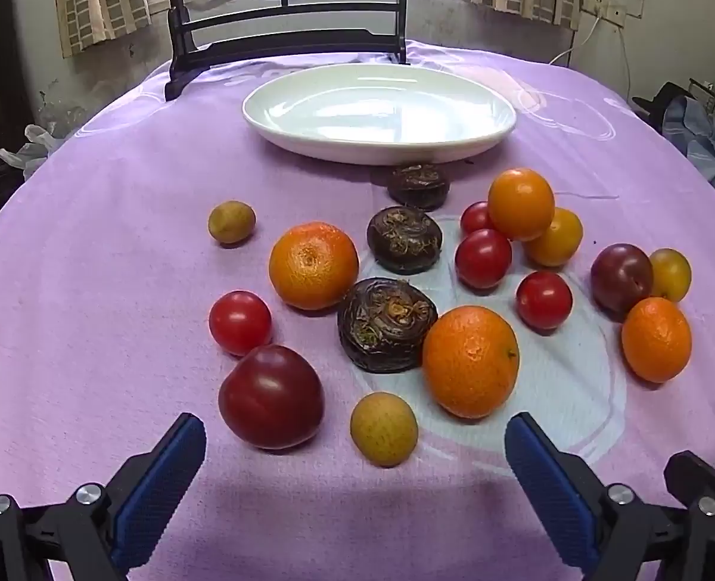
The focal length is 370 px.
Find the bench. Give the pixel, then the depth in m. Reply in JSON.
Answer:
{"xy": [61, 280], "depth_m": 0.195}

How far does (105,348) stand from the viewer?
0.534 feet

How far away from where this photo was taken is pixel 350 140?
0.748 feet

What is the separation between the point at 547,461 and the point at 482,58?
65.7cm

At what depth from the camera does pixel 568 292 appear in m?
0.164

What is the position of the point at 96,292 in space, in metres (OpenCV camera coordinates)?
(-0.164, -0.002, 0.189)

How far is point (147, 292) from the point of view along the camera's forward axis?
189 millimetres

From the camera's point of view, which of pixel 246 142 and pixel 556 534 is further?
pixel 246 142

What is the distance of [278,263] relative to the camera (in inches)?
6.65

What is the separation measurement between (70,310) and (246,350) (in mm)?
136

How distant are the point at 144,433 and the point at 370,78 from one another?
1.401 ft

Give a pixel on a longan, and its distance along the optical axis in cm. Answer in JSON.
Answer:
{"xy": [383, 429], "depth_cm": 12.2}

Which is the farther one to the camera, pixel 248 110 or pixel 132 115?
pixel 132 115

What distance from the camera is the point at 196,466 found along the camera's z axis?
0.323 ft

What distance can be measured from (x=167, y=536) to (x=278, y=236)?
0.174m

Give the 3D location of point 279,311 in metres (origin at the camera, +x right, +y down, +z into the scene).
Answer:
(-0.039, 0.010, 0.181)

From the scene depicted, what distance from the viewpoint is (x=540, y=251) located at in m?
0.195

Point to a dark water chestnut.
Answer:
(417, 185)

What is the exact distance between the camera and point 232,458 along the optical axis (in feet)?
0.430
